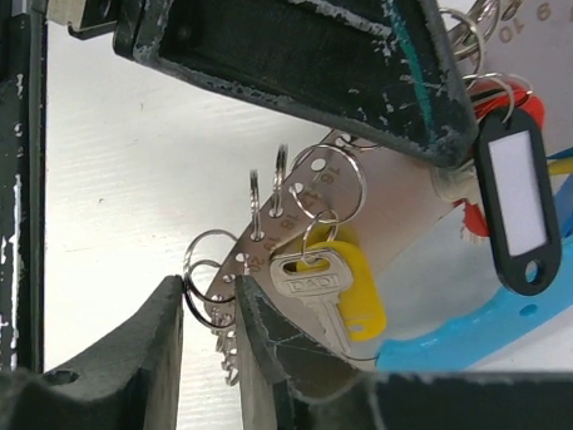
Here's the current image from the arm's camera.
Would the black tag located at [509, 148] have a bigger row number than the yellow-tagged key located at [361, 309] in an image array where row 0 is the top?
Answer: no
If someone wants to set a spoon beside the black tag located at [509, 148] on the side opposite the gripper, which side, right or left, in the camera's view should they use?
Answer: right
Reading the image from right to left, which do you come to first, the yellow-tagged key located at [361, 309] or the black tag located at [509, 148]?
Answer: the black tag
